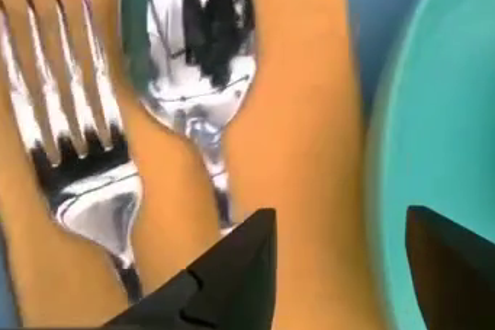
What translation, sideways and vertical only, points the jaws at the napkin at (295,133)? Roughly is fine.
Left: 10 mm, then up: 4 mm.

What's the image-vertical offset of the metal fork from the gripper's line in the wrist camera? Roughly is fine.
Up: 4 mm.

What left-right shift would put the TCP in line with the metal fork? Roughly is fine.
Left: 63 mm.

How much reach is still needed along the approach axis to get level with the napkin? Roughly is fine.
About 51 mm.

